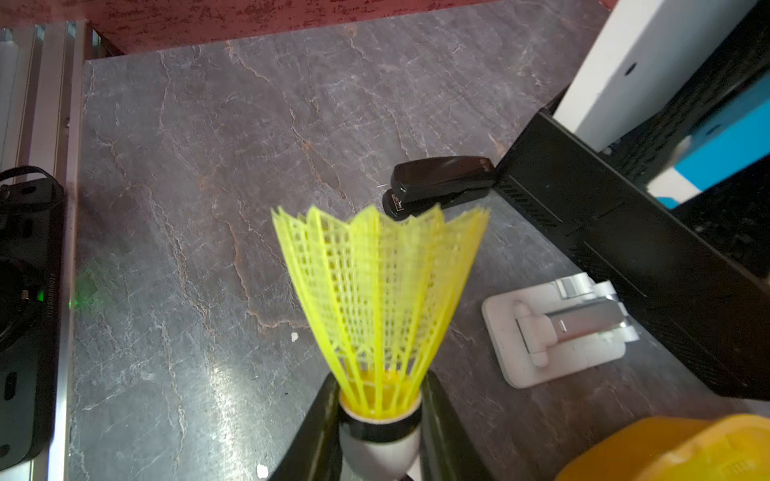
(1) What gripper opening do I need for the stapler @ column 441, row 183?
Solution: 48 millimeters
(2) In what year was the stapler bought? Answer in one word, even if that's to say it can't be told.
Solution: Unknown
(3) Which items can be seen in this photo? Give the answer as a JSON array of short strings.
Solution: ["yellow shuttlecock", "black stapler", "white hole punch", "black mesh holder", "power strip", "yellow object", "gripper fingers"]
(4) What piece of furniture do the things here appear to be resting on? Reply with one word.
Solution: Table
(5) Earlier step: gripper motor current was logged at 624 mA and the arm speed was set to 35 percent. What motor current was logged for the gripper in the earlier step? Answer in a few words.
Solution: 624 mA
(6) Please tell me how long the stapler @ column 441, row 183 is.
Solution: 105 millimeters
